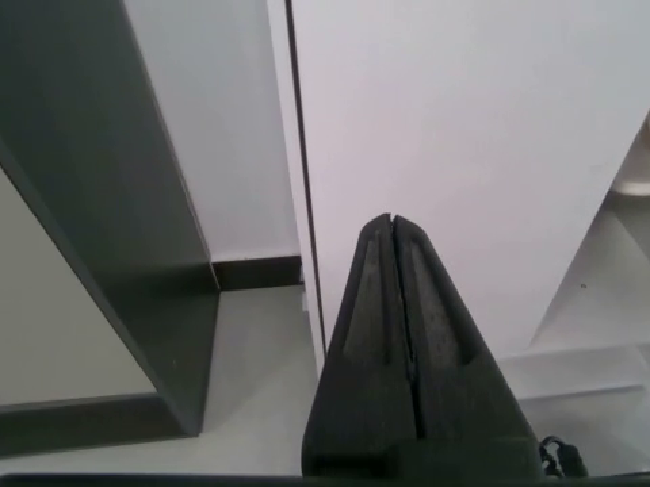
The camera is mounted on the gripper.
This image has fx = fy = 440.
measured depth of the surface at (64, 110): 346 millimeters
front-most of the surface at (239, 449), the surface at (324, 104): The surface at (324, 104)
closest between the surface at (155, 194) and the surface at (382, 119): The surface at (382, 119)
which farther the surface at (14, 296) vs the surface at (293, 437): The surface at (293, 437)
the surface at (155, 194) → the surface at (239, 449) length: 347 millimeters
